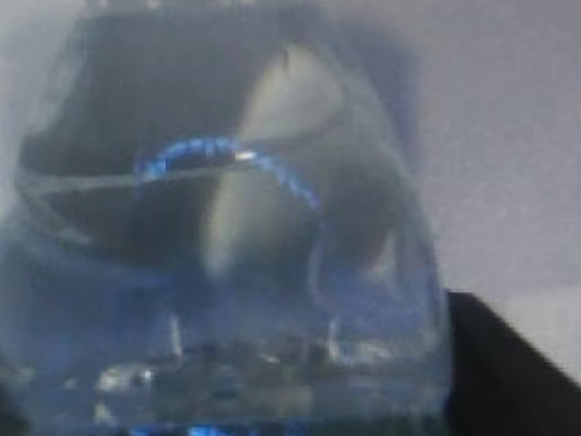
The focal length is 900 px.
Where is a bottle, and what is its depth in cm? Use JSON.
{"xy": [216, 306], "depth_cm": 9.1}
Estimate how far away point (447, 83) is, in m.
0.137
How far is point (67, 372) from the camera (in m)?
0.090
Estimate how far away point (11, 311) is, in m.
0.100
